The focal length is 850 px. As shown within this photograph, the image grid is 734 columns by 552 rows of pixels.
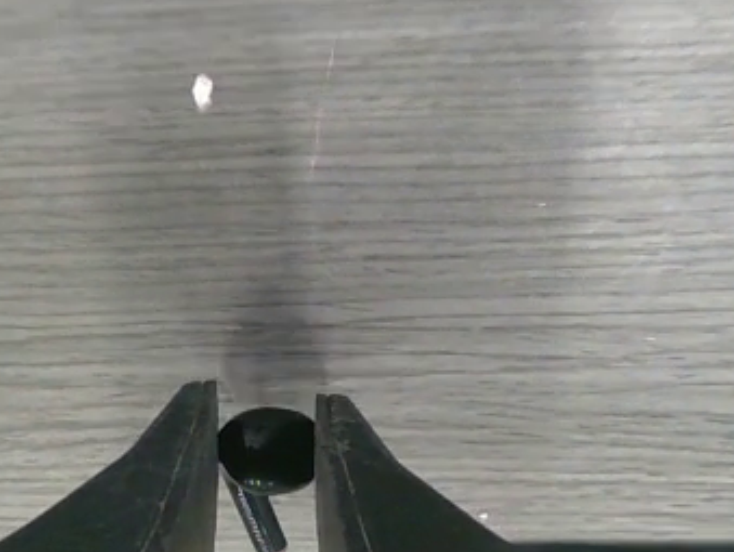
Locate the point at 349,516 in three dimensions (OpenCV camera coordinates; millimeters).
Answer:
(-2, 26, 92)

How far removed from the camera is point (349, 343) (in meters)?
0.15

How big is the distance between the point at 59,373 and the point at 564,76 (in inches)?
4.09

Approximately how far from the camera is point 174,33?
13.7cm

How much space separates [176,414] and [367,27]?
6.8cm

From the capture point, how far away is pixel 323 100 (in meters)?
0.14

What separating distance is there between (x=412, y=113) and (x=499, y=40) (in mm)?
18

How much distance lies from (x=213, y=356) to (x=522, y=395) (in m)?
0.06

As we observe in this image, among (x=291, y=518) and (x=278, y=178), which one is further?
(x=291, y=518)

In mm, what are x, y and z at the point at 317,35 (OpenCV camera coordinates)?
(-8, -39, 138)

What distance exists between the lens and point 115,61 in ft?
0.45

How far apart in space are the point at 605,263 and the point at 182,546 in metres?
0.09

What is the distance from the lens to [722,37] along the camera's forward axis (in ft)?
0.46

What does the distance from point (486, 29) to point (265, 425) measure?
2.95 inches

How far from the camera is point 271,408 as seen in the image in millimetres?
147

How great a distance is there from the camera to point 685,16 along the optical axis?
0.454 feet

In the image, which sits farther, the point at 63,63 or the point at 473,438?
the point at 473,438

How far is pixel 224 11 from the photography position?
13.7 centimetres

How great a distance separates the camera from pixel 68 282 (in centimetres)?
15.0

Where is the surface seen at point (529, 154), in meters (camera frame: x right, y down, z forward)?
(0.026, -0.020, 0.145)

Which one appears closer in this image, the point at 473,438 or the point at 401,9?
the point at 401,9
